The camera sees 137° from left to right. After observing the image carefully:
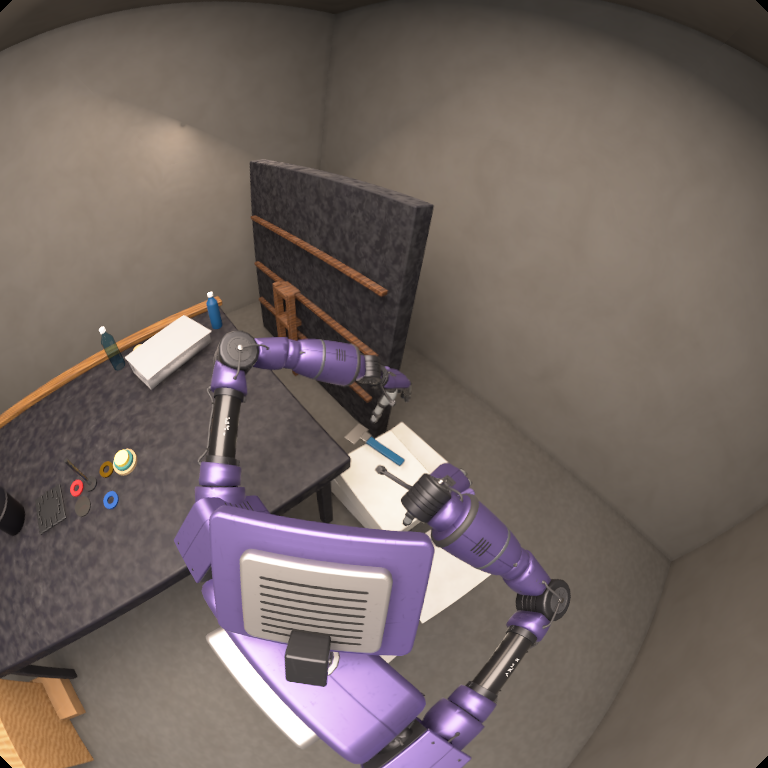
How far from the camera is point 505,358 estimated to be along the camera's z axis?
2227mm

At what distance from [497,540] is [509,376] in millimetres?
1840

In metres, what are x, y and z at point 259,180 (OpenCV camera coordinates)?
(-0.863, -1.410, 1.811)

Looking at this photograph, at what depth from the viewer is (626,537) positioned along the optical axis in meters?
1.780

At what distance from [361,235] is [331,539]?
4.375 ft

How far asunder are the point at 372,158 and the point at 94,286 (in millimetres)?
2513

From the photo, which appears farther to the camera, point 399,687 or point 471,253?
point 471,253

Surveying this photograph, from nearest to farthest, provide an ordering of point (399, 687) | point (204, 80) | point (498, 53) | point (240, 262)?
point (399, 687), point (498, 53), point (204, 80), point (240, 262)

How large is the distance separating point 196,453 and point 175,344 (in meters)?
0.618

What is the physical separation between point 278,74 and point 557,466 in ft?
12.931

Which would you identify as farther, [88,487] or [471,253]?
[471,253]

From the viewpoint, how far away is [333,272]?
1.681 metres

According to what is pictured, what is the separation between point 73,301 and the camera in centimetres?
167.8

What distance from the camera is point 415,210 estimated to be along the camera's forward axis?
1111mm

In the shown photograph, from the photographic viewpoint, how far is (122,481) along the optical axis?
0.938 m

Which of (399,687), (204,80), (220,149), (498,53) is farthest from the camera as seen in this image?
(220,149)

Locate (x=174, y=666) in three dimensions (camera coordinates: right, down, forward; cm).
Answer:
(-111.6, 150.4, 97.5)

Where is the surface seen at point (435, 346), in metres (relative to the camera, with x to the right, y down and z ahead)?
(0.439, -0.320, 2.712)

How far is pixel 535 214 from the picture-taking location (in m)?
1.562

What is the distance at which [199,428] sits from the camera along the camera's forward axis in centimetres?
117.4

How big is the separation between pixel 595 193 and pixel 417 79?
1443 millimetres

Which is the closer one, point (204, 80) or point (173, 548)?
point (173, 548)

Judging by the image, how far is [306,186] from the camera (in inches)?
58.84
